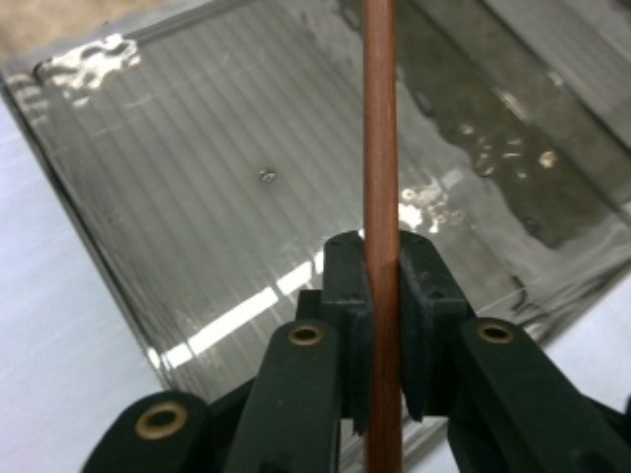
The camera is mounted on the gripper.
Question: I need to know: is the spot at x=113, y=67 over 42 cm from the camera? Return JSON.
Answer: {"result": false}

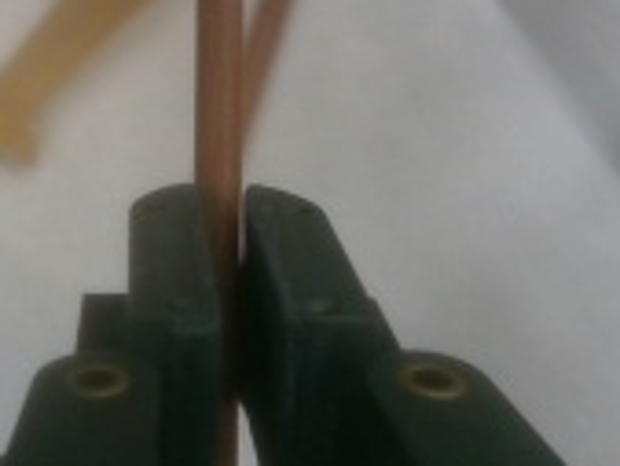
Question: I need to know: is the spot at x=563, y=188 over 32 cm from the camera? Return JSON.
Answer: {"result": false}

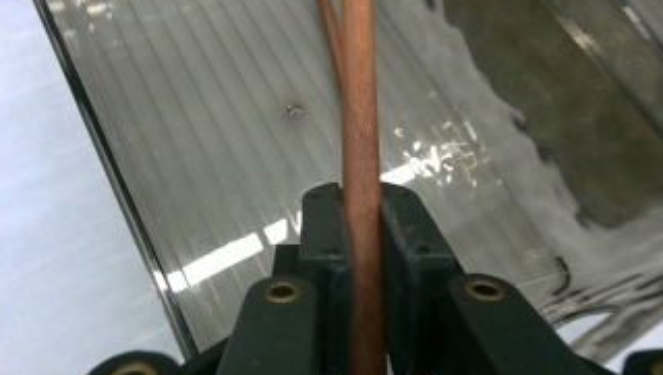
Question: I need to know: is the bin floor seen at x=189, y=96 over 30 cm from the camera? Return JSON.
Answer: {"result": false}

